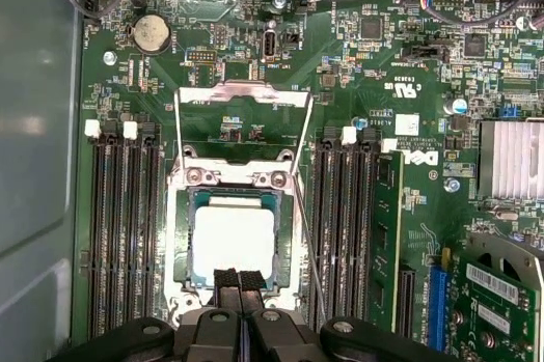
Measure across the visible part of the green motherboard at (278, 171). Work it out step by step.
Physical size ≈ 23.1 cm
Endpoints: (77, 159), (498, 185)
Size in the image = √((498 − 77)² + (185 − 159)²) = 422 px
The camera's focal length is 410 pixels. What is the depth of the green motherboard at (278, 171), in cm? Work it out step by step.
Depth = focal length × physical size / size in the image = 410 × 23.1 / 422 = 22.4 cm
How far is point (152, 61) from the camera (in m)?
0.234
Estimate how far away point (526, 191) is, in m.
0.219
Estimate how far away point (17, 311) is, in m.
0.184
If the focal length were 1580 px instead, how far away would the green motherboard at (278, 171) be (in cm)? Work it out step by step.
Depth = focal length × physical size / size in the image = 1580 × 23.1 / 422 = 86.5 cm
